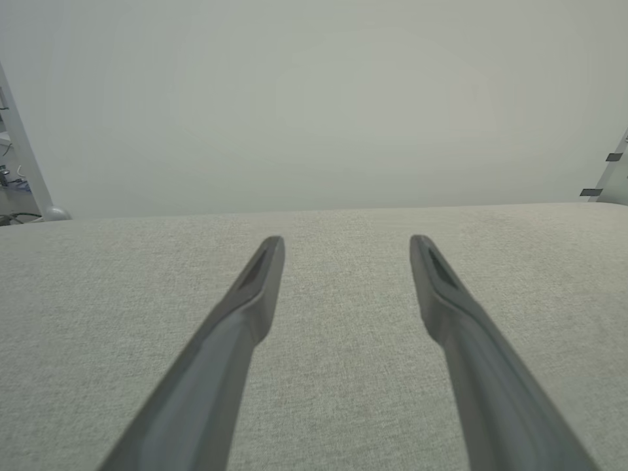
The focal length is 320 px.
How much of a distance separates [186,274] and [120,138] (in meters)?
0.390

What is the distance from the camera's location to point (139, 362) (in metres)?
0.215

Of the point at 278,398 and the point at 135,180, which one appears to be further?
the point at 135,180

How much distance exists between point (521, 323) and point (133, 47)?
602 mm

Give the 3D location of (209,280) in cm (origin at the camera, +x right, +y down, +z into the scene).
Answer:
(-8.9, 3.9, 28.0)

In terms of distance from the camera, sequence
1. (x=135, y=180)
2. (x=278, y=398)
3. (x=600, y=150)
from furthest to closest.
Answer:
1. (x=600, y=150)
2. (x=135, y=180)
3. (x=278, y=398)

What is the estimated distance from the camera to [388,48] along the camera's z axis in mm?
503

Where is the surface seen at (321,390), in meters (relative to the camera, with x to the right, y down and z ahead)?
(0.005, 0.097, 0.202)

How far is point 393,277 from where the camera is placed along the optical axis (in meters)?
0.291

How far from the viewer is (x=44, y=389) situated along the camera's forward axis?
19.7 cm

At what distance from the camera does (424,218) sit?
406mm

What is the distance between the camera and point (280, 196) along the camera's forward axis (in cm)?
64.2

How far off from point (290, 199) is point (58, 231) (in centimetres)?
38.2

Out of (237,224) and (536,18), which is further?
(536,18)

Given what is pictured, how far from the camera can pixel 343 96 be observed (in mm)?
542

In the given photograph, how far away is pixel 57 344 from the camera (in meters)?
0.224

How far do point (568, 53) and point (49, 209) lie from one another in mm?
1009

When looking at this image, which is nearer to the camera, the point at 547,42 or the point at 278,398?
the point at 278,398

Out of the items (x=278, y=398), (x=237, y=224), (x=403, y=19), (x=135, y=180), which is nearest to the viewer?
(x=278, y=398)

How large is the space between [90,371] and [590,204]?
0.702 m

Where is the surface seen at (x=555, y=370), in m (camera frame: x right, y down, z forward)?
(0.174, 0.098, 0.218)

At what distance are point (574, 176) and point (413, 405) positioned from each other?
2.578ft

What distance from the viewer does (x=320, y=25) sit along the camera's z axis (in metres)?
0.476
